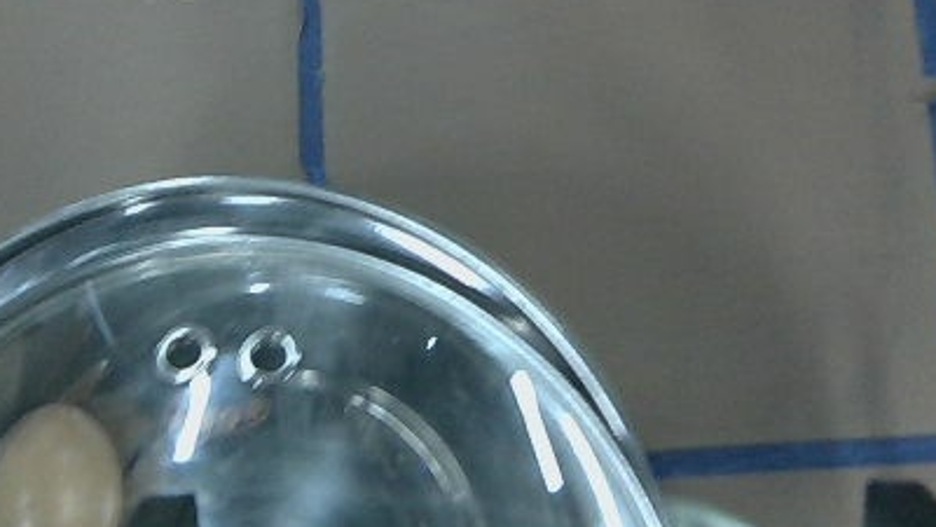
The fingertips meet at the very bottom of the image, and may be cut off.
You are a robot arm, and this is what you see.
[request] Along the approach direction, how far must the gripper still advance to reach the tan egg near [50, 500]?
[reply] Looks like 0.178 m.
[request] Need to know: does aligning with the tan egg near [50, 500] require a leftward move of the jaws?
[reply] Yes.
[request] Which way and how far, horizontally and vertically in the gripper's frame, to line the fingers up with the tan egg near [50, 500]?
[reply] You'd move 0.137 m to the left and 0.084 m down.
